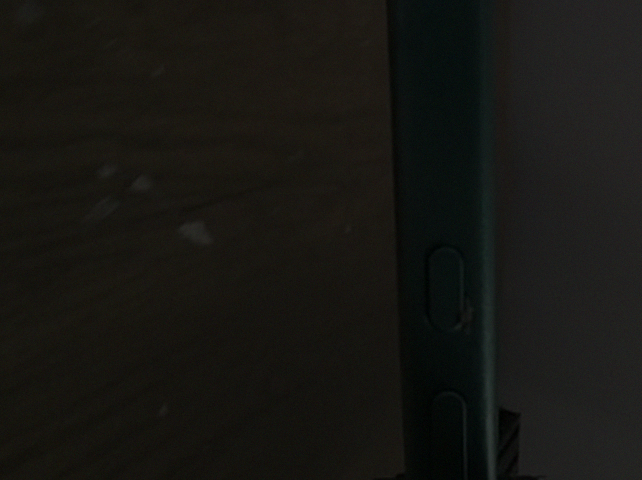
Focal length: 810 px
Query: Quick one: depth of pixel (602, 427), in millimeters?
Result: About 747 mm
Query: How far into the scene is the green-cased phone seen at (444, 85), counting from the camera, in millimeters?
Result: About 70 mm
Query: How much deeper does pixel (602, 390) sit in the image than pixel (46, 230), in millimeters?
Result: About 473 mm
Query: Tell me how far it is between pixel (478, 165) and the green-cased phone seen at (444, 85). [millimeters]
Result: About 8 mm
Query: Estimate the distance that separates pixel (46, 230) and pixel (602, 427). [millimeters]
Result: About 627 mm
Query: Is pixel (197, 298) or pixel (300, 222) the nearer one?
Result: Pixel (197, 298)
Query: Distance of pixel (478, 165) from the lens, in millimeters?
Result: About 71 mm
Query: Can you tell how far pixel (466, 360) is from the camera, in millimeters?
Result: About 74 mm
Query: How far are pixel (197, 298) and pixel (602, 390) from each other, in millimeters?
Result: About 528 mm
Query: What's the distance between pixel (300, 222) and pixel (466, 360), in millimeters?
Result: About 322 mm
